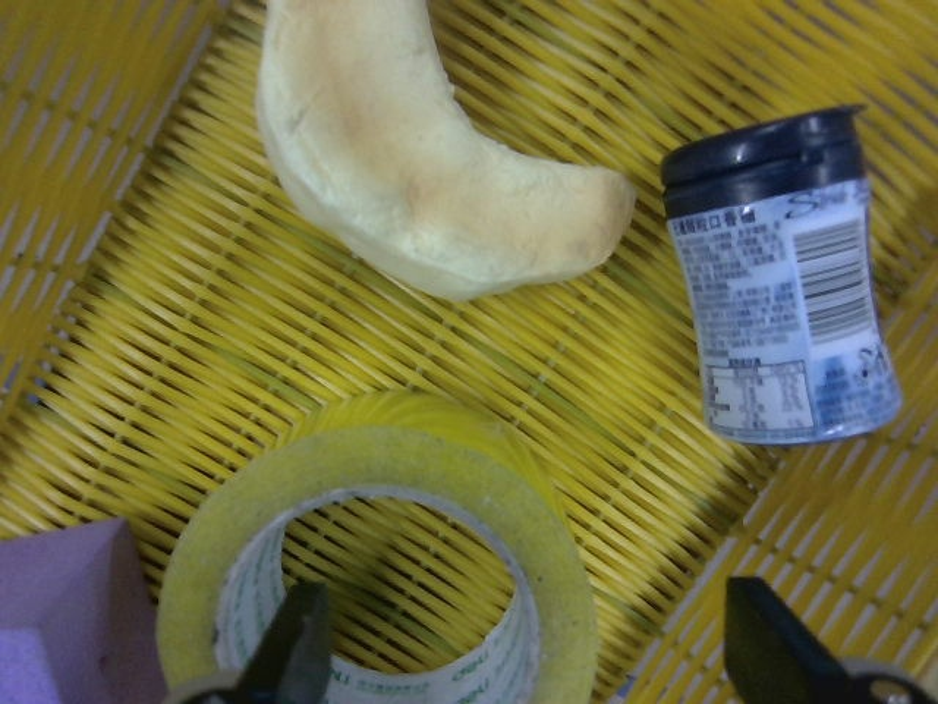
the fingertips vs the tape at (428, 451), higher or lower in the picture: lower
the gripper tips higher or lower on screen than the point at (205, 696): higher
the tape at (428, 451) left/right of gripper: left
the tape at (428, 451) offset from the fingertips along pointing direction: 0.9 cm
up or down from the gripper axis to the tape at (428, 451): up
